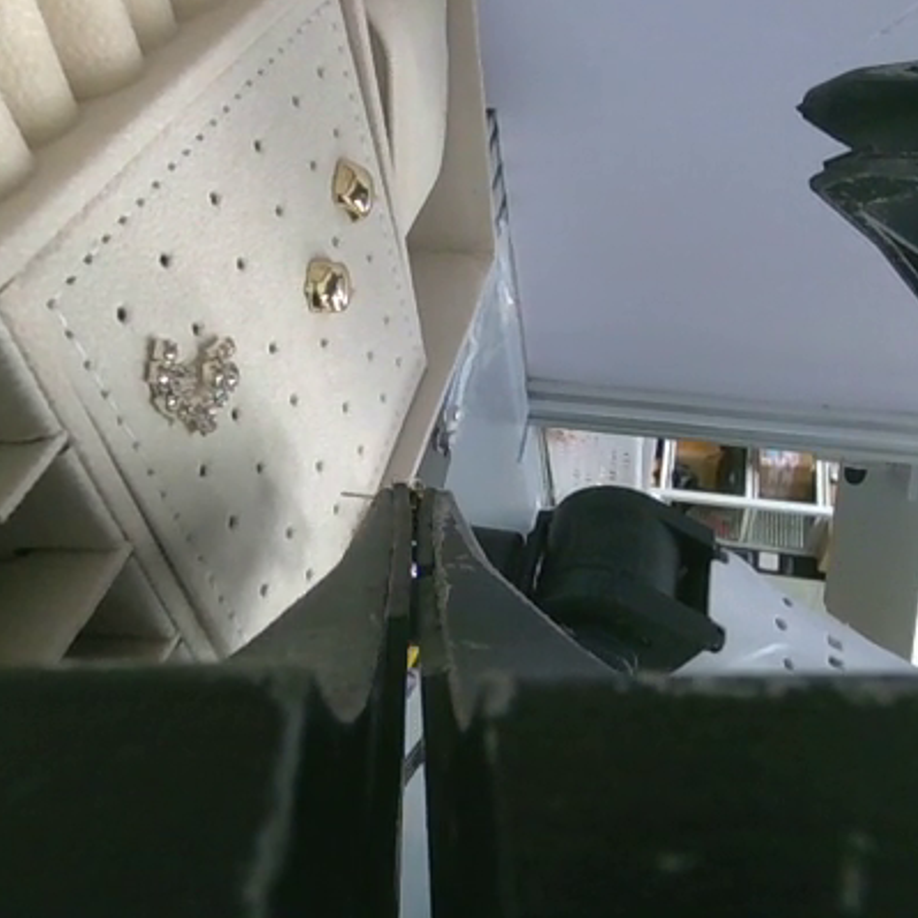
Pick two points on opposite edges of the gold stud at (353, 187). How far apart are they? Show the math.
Physical size ≈ 1.1 cm
Opposite edges: (353, 162), (353, 219)
Size in the image = 219 − 162 = 57 px
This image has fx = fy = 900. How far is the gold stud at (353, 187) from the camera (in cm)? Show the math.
Depth = focal length × physical size / size in the image = 900 × 1.1 / 57 = 17.4 cm
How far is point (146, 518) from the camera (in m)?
0.12
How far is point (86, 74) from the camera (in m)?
0.11
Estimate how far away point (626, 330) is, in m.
0.74
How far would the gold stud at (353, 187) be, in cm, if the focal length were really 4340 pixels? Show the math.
Depth = focal length × physical size / size in the image = 4340 × 1.1 / 57 = 83.8 cm
